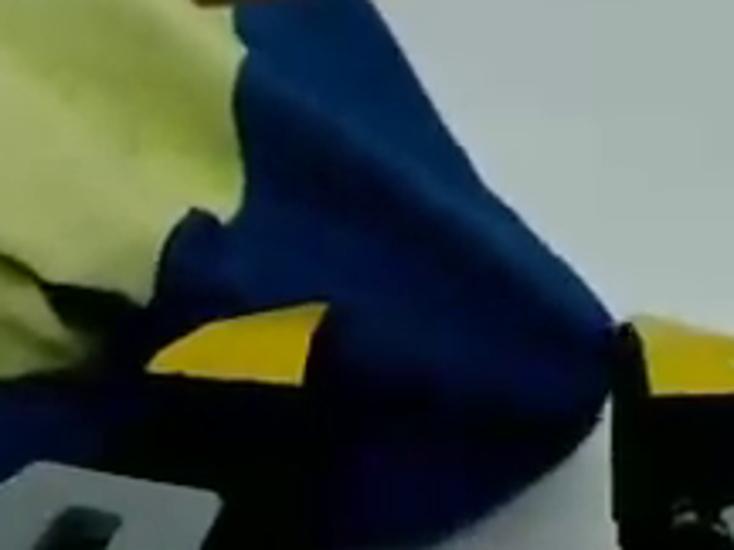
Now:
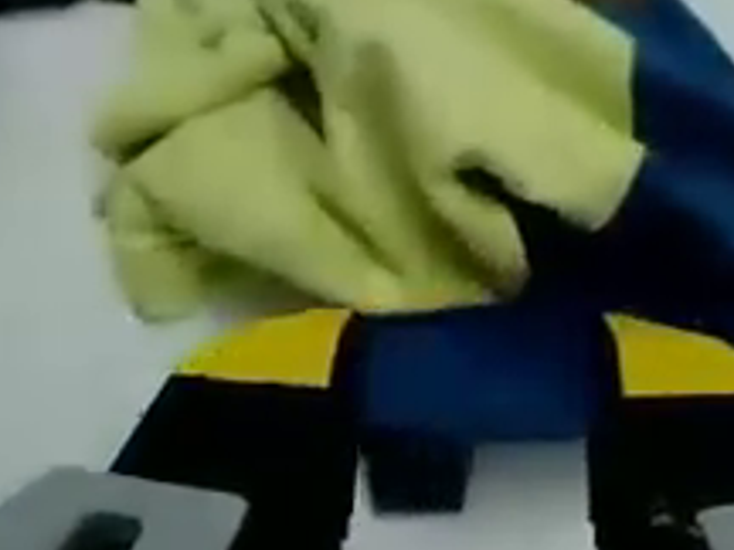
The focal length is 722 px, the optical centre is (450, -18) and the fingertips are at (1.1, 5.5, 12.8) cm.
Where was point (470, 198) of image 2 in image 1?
out of view
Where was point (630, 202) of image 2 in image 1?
[168, 273]
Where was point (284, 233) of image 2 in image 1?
out of view
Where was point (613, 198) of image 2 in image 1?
[145, 270]
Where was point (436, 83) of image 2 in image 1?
out of view
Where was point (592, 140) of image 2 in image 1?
[122, 204]
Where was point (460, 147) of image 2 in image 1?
out of view
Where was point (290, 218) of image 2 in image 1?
out of view
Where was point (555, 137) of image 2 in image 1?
[79, 203]
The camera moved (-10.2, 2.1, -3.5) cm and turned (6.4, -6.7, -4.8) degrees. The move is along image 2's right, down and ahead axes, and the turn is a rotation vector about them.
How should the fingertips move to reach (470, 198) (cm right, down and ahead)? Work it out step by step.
In image 1: out of view, so can't triangulate
Estimated depth ≈ 17.4 cm
Right of the camera ≈ 0.5 cm
Down from the camera ≈ 5.4 cm
Offset = (right, down, depth) − fingertips = (0.5, 5.4, 17.4) − (1.1, 5.5, 12.8) = (-0.6, -0.1, 4.6) cm
Between the fingers? no
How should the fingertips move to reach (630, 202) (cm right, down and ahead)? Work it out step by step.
In image 1: (168, 273)
Lens distortion: too large to triangulate
Estimated depth ≈ 18.1 cm
Right of the camera ≈ 4.8 cm
Down from the camera ≈ 5.8 cm
Offset = (right, down, depth) − fingertips = (4.8, 5.8, 18.1) − (1.1, 5.5, 12.8) = (3.7, 0.3, 5.3) cm
Between the fingers? no
